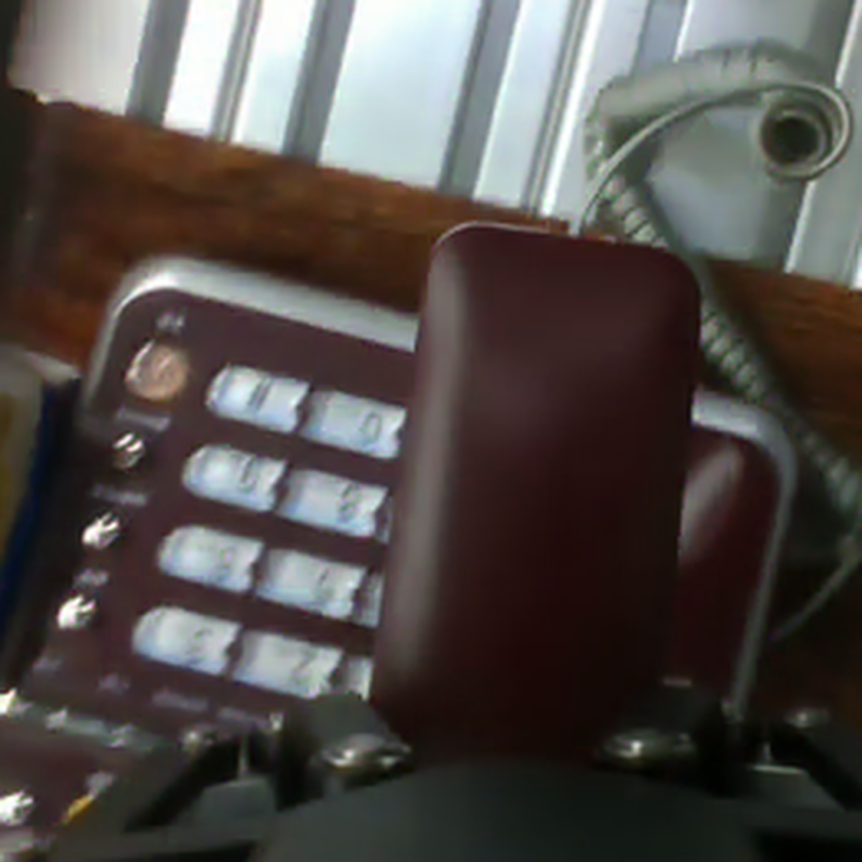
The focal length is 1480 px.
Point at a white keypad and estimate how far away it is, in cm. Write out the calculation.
Location: (231, 475)
Endpoints: (185, 465), (278, 488)
Size in the image = √((278 − 185)² + (488 − 465)²) = 96 px
Real size ≈ 2.2 cm
Distance from the camera = focal length × real size / size in the image = 1480 × 2.2 / 96 = 33.9 cm
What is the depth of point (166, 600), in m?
0.333
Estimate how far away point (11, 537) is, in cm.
33.1
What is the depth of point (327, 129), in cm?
36.9
